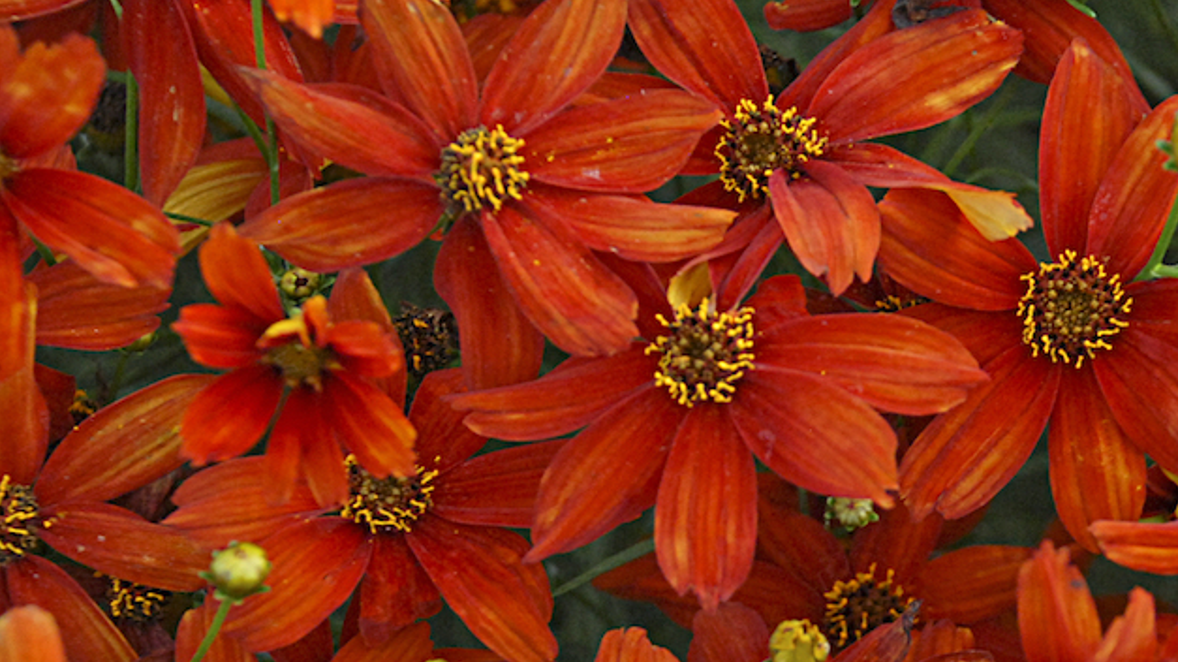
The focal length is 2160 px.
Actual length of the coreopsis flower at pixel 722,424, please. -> In the real world, the longest dimension of the coreopsis flower at pixel 722,424 is about 0.050 m.
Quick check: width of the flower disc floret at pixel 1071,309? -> The breadth of the flower disc floret at pixel 1071,309 is about 0.012 m.
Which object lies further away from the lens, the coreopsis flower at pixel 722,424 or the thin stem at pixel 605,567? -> Between the coreopsis flower at pixel 722,424 and the thin stem at pixel 605,567, the one lying at greater depth is the thin stem.
